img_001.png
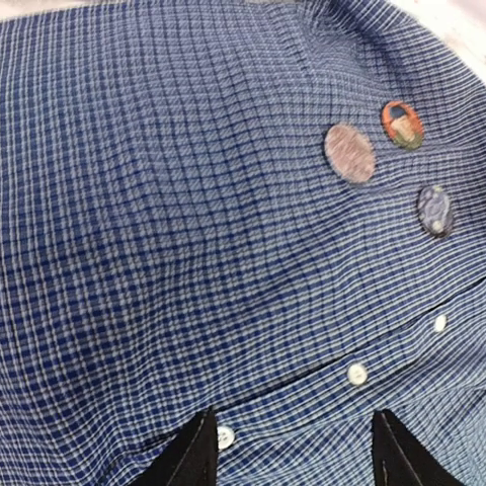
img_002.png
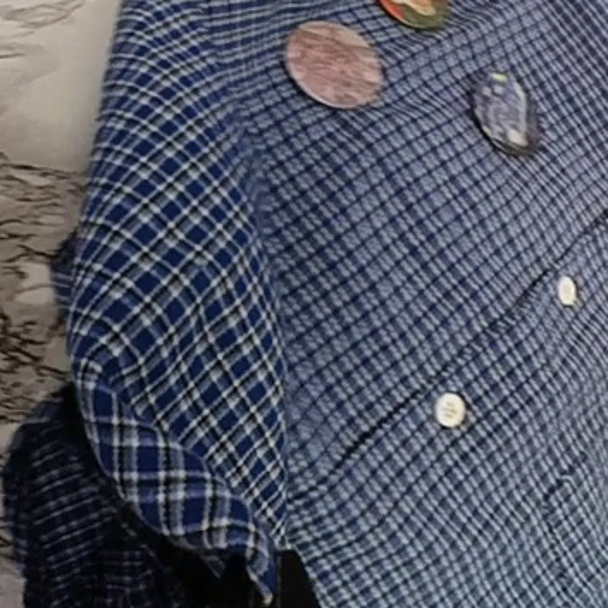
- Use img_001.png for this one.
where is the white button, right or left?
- Right.
